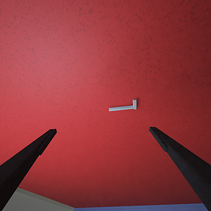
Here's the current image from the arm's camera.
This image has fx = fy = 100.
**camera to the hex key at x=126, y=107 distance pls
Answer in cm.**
19.7 cm

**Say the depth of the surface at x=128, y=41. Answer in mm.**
139 mm

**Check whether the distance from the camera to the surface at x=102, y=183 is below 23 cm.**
no

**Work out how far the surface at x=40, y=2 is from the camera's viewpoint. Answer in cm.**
12.1 cm

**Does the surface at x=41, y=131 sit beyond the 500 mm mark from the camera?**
no

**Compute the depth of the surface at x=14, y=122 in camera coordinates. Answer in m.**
0.253 m

